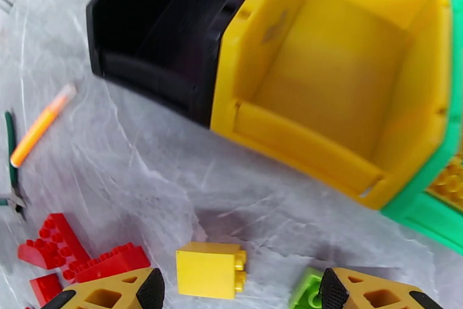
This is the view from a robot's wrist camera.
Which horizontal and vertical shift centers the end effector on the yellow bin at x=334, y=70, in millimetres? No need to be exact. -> 71mm to the right, 58mm up
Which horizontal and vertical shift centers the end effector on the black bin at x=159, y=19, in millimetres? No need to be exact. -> 80mm to the left, 101mm up
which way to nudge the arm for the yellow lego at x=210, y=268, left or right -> Left
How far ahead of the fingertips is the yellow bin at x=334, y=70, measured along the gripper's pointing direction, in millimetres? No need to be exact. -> Roughly 137mm
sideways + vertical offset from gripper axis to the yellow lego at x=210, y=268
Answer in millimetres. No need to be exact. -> 21mm to the left, 48mm down
